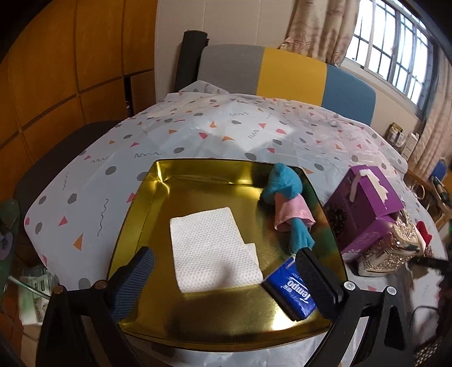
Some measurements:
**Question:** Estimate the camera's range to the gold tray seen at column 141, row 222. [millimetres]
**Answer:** About 243 millimetres from the camera.

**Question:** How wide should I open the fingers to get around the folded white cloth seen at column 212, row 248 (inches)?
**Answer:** About 4.4 inches.

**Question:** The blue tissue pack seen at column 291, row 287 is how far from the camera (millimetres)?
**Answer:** Estimated at 170 millimetres.

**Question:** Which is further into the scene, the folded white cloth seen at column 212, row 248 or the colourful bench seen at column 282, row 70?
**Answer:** My answer is the colourful bench.

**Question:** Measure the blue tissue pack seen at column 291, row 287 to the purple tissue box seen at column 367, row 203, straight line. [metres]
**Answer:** I get 0.145 metres.

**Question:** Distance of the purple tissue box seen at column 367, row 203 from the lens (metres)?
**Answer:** About 0.168 metres from the camera.

